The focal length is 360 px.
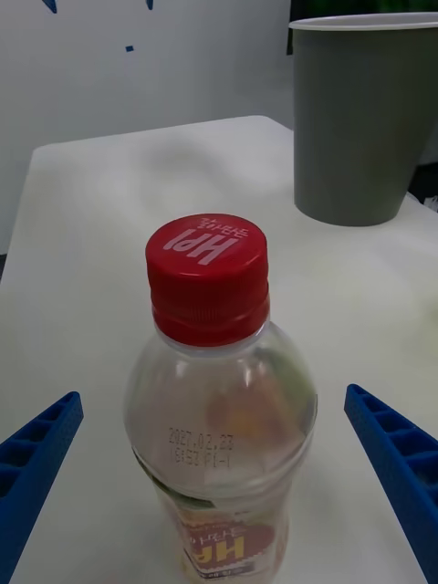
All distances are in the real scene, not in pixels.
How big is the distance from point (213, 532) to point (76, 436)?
180mm

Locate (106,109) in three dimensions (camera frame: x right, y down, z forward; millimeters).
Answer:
(-493, -843, 1614)

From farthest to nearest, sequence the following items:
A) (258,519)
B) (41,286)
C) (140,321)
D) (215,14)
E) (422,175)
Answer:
(422,175) → (215,14) → (41,286) → (140,321) → (258,519)

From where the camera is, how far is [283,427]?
10.5 centimetres

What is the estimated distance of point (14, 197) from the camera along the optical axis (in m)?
1.694

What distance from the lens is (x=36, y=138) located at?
5.191ft

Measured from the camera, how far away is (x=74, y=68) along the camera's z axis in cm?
148.2

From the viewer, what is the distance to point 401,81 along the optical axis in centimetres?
36.9

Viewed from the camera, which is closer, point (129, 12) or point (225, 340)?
point (225, 340)

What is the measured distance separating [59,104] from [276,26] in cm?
106.1

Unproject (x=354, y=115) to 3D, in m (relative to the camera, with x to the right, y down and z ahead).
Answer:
(0.158, -0.203, 0.403)

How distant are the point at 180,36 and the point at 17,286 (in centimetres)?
158.4

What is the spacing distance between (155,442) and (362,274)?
37.3 centimetres

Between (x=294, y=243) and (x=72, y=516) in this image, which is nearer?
(x=72, y=516)

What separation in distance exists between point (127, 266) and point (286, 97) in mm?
1817

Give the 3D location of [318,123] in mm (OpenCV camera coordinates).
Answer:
(126, -210, 436)

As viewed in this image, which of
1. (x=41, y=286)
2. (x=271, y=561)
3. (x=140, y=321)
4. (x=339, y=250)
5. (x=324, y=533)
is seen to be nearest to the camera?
(x=271, y=561)

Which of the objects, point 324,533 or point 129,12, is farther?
point 129,12

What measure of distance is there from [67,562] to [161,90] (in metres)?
1.818

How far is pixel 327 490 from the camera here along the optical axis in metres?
0.239

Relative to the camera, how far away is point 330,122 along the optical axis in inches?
16.67

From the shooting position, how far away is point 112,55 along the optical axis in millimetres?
1500

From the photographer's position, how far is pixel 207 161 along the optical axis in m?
0.732
